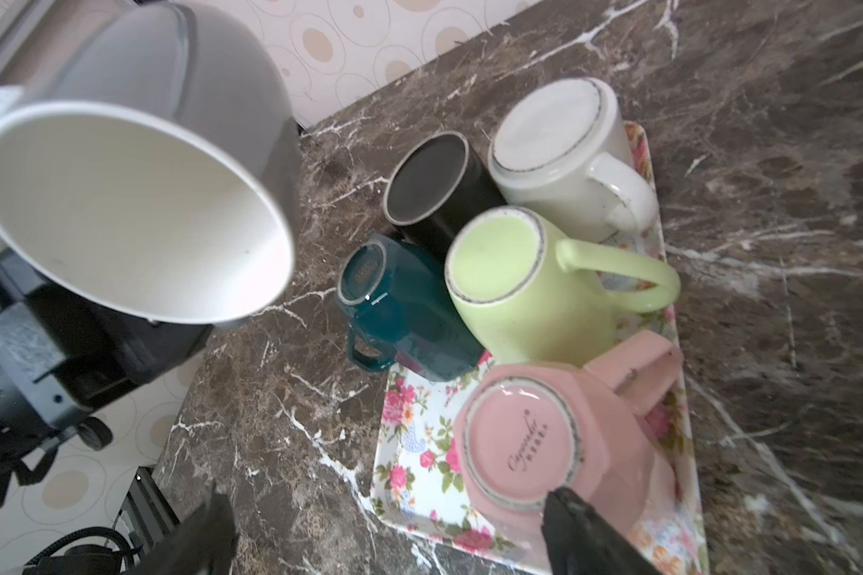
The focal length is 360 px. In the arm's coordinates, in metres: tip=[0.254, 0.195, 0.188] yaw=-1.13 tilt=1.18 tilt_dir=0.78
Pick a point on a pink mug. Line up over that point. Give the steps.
Pink mug: pixel (550, 426)
Spot straight below the gripper: (501, 527)
Error right in the image ~ 0.027 m
Error up in the image ~ 0.030 m
Image right, in the arm's axes = (cos(yaw), sin(yaw)) = (cos(-1.13), sin(-1.13)) = (0.427, -0.904)
Image up, in the arm's axes = (-sin(yaw), cos(yaw)) = (0.904, 0.427)
Move = error right * image right + error up * image up = 0.027 * (0.427, -0.904) + 0.030 * (0.904, 0.427) = (0.039, -0.012) m
Goal = tip + move = (0.254, 0.195) + (0.039, -0.012) = (0.293, 0.183) m
Length of the move = sqrt(0.039**2 + (-0.012)**2) = 0.041 m
Lined up already (within 0.02 m)? 0.041 >= 0.02, so no
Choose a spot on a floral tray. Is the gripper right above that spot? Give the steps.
Floral tray: pixel (418, 495)
Spot straight below the gripper: (501, 527)
Error right in the image ~ -0.114 m
Error up in the image ~ 0.032 m
Image right, in the arm's axes = (cos(yaw), sin(yaw)) = (cos(-1.13), sin(-1.13)) = (0.427, -0.904)
Image up, in the arm's axes = (-sin(yaw), cos(yaw)) = (0.904, 0.427)
Move = error right * image right + error up * image up = -0.114 * (0.427, -0.904) + 0.032 * (0.904, 0.427) = (-0.020, 0.117) m
Goal = tip + move = (0.254, 0.195) + (-0.020, 0.117) = (0.234, 0.312) m
Length of the move = sqrt((-0.020)**2 + 0.117**2) = 0.119 m
Lined up (within 0.02 m)? 0.119 >= 0.02, so no
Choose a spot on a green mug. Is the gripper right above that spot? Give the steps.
Green mug: pixel (533, 301)
Spot straight below the gripper: (501, 527)
Error right in the image ~ 0.028 m
Error up in the image ~ 0.091 m
Image right, in the arm's axes = (cos(yaw), sin(yaw)) = (cos(-1.13), sin(-1.13)) = (0.427, -0.904)
Image up, in the arm's axes = (-sin(yaw), cos(yaw)) = (0.904, 0.427)
Move = error right * image right + error up * image up = 0.028 * (0.427, -0.904) + 0.091 * (0.904, 0.427) = (0.094, 0.014) m
Goal = tip + move = (0.254, 0.195) + (0.094, 0.014) = (0.348, 0.209) m
Length of the move = sqrt(0.094**2 + 0.014**2) = 0.095 m
Lined up (within 0.02 m)? 0.095 >= 0.02, so no
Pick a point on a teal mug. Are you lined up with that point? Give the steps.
Teal mug: pixel (394, 301)
Spot straight below the gripper: (501, 527)
Error right in the image ~ -0.052 m
Error up in the image ~ 0.120 m
Image right, in the arm's axes = (cos(yaw), sin(yaw)) = (cos(-1.13), sin(-1.13)) = (0.427, -0.904)
Image up, in the arm's axes = (-sin(yaw), cos(yaw)) = (0.904, 0.427)
Move = error right * image right + error up * image up = -0.052 * (0.427, -0.904) + 0.120 * (0.904, 0.427) = (0.086, 0.098) m
Goal = tip + move = (0.254, 0.195) + (0.086, 0.098) = (0.340, 0.293) m
Length of the move = sqrt(0.086**2 + 0.098**2) = 0.130 m
Lined up (within 0.02 m)? 0.130 >= 0.02, so no
